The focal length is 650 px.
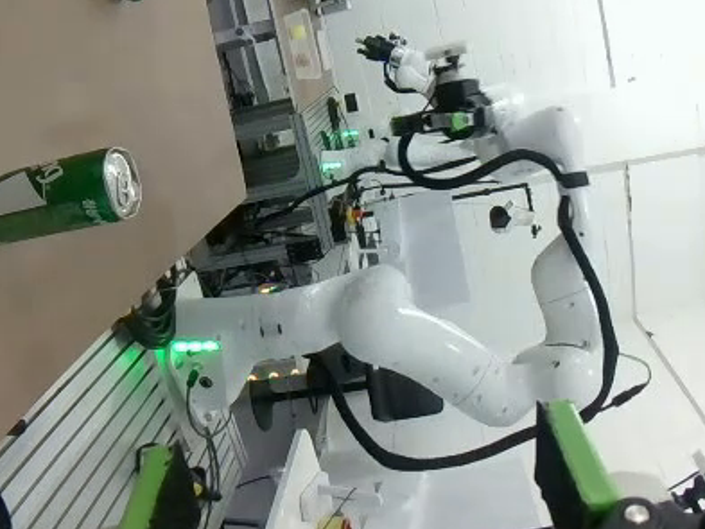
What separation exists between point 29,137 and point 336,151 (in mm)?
2653

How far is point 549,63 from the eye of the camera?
4.326 metres

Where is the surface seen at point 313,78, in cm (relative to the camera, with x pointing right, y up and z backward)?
(-17.9, 84.7, -287.1)

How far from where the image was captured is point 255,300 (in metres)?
1.049

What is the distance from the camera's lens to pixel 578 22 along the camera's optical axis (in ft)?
13.753

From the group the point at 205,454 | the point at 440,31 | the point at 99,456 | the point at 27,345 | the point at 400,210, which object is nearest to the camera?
the point at 27,345

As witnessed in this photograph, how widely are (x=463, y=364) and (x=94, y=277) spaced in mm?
561

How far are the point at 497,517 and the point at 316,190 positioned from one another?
181.0 cm

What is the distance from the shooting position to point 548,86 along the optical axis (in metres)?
4.390

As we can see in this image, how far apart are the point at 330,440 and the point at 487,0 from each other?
321.7 centimetres

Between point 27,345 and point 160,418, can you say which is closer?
point 27,345

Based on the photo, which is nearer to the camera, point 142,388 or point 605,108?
point 142,388

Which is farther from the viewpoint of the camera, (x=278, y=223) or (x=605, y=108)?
(x=605, y=108)

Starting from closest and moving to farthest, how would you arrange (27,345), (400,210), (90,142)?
(27,345)
(90,142)
(400,210)

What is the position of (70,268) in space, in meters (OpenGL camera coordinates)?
(-0.265, -0.005, -0.574)

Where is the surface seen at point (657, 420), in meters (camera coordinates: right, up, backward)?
(1.920, -0.998, -3.723)

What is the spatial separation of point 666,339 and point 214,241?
11.163ft

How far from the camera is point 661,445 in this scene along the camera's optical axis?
3.513 metres

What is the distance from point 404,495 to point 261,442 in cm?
253.7

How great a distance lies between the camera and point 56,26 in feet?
1.920

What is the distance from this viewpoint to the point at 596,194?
15.082 ft

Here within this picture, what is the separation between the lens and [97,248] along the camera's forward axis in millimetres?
631

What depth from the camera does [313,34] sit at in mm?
3004
